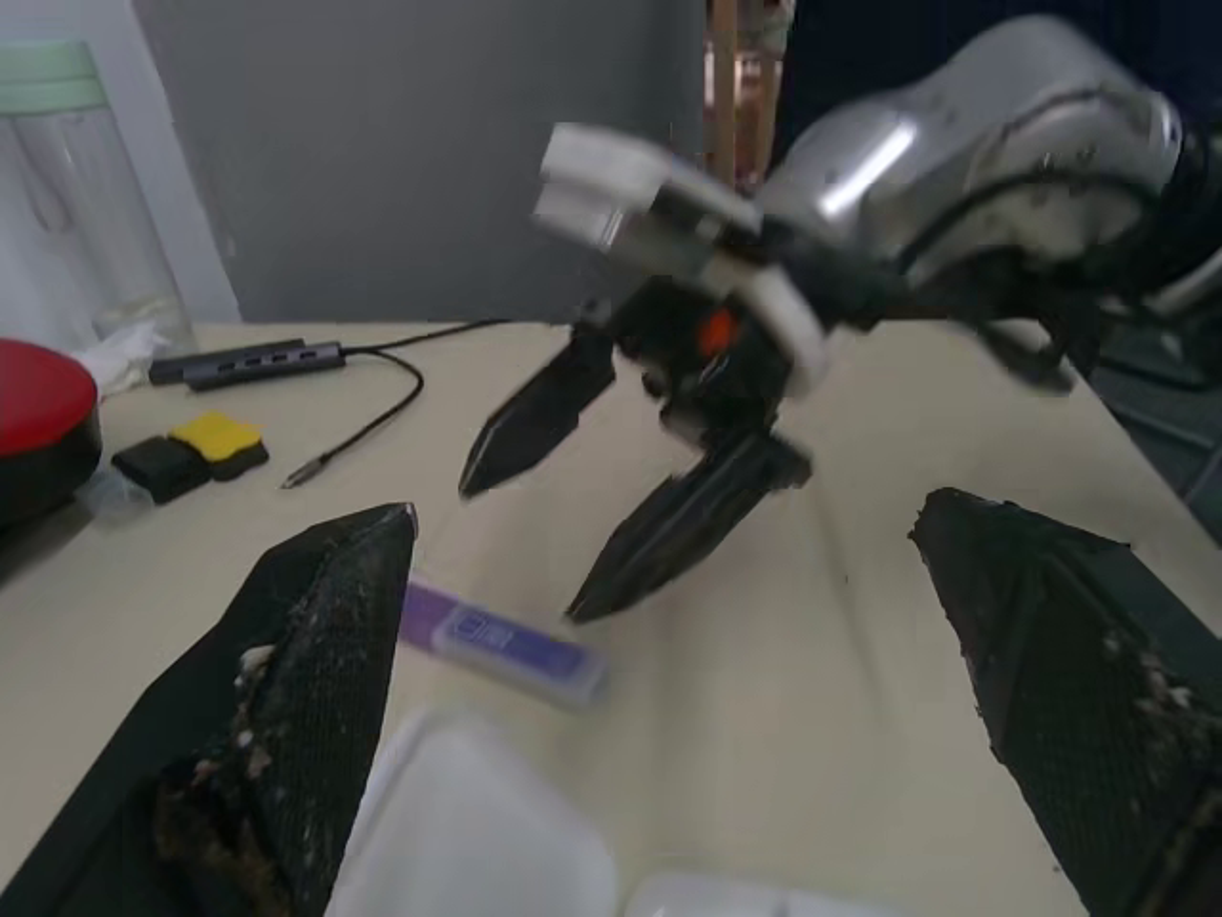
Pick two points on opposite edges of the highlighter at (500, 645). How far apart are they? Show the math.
True span ≈ 2.7 cm
Opposite edges: (489, 675), (510, 619)
Span in pixels = sqrt((510 - 489)^2 + (675 - 619)^2) = 60 px
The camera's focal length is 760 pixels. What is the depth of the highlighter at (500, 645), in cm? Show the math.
Depth = focal length * true span / span in pixels = 760 * 2.7 / 60 = 34.2 cm
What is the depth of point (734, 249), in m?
0.20
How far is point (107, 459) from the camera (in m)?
0.49
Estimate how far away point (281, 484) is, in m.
0.46
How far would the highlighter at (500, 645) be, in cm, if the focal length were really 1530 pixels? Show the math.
Depth = focal length * true span / span in pixels = 1530 * 2.7 / 60 = 68.8 cm
